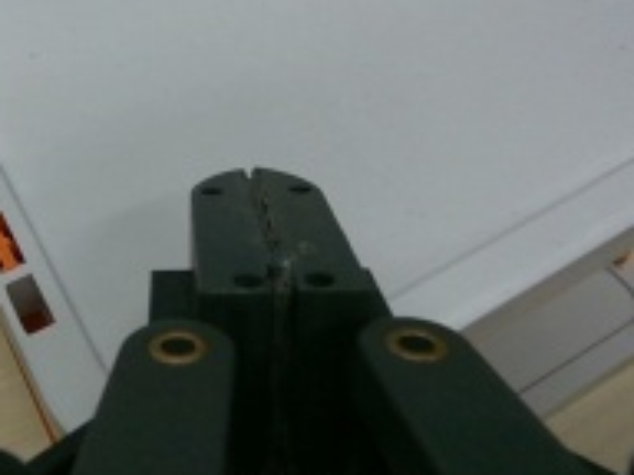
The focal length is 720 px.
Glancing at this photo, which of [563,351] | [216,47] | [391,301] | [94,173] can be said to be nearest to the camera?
[391,301]

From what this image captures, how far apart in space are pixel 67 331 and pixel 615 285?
274mm

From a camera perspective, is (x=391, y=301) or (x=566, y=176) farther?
(x=566, y=176)

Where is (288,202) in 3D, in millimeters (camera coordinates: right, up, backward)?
(-4, 5, -93)

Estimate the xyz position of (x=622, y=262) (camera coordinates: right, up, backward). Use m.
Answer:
(0.124, -0.009, -0.324)

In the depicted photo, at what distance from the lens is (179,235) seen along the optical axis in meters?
0.097

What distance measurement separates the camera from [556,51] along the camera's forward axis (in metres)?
0.151

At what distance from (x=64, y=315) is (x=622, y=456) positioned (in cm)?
25.5

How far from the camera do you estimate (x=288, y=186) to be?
97mm

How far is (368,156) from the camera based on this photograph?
0.125 metres

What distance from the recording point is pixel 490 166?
13.2 cm

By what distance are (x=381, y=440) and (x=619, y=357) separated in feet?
0.849

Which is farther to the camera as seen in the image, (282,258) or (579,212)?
(579,212)

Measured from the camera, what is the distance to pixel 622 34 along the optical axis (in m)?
0.155

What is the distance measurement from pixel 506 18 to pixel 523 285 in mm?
78

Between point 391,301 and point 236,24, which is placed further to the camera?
point 236,24

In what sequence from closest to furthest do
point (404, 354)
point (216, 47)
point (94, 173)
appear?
1. point (404, 354)
2. point (94, 173)
3. point (216, 47)

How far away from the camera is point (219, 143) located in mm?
115

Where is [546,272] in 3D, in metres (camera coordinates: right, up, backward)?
(0.029, -0.004, -0.100)

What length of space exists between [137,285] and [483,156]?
7.0 centimetres

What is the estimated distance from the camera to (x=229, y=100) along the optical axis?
0.134 m

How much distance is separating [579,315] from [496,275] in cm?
22.4

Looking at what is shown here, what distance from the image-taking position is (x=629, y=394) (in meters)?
0.304
